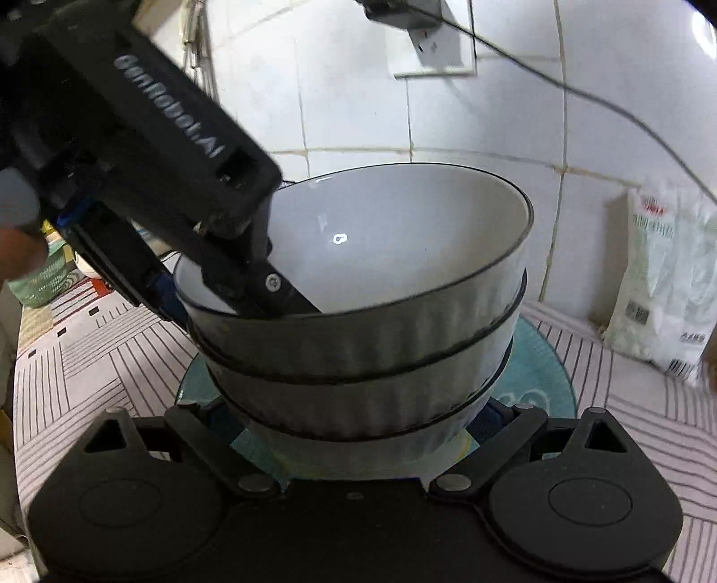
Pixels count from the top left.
the spot at pixel (401, 90) depth (from camera) (millimetres) ... 251
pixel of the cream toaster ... Cream toaster not found.
